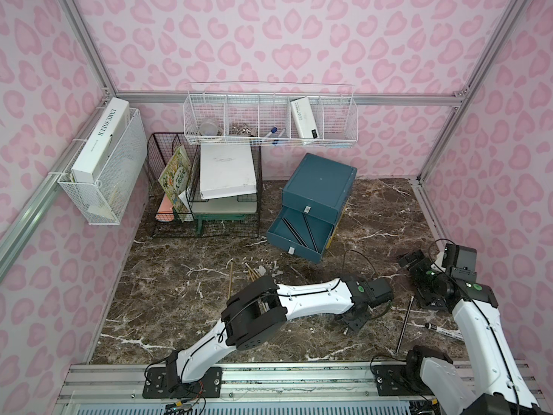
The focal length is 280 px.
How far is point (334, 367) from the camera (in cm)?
78.2
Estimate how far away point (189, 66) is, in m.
0.910
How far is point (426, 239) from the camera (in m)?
1.040
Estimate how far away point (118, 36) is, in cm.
83.6
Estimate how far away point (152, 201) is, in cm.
116.1
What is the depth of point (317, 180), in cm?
91.7
